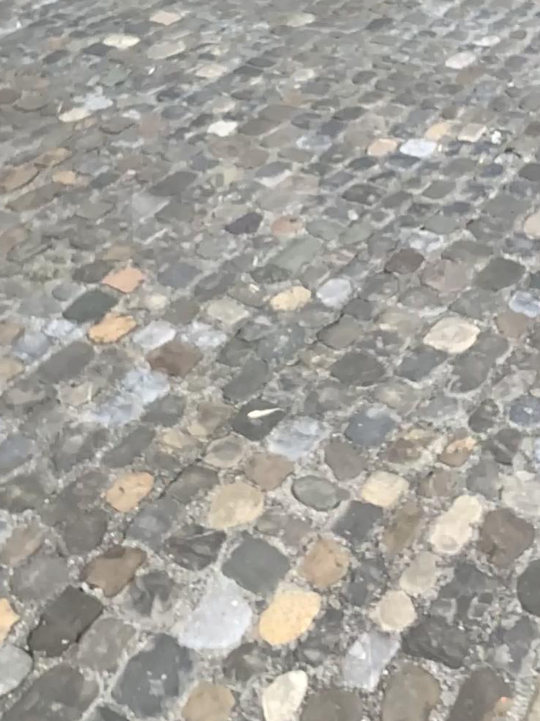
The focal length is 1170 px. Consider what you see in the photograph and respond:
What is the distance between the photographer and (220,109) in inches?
132

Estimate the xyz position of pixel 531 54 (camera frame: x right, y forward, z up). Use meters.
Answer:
(0.86, 3.74, 1.00)

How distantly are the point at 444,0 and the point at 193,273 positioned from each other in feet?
6.73

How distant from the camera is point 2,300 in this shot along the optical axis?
253 centimetres

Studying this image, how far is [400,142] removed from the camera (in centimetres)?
319

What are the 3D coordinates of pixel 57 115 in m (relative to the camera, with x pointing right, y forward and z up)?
(-0.62, 3.33, 0.71)

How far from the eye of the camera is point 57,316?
2.48 m

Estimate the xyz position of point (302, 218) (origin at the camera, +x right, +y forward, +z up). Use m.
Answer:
(0.08, 2.84, 0.35)

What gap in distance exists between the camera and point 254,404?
2.26 m

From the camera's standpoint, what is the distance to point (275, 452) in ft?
7.08

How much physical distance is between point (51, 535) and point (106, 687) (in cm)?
32

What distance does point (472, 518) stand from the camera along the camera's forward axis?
6.62ft

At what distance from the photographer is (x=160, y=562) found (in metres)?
1.93

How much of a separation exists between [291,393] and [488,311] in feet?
1.71

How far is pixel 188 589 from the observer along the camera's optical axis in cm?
188
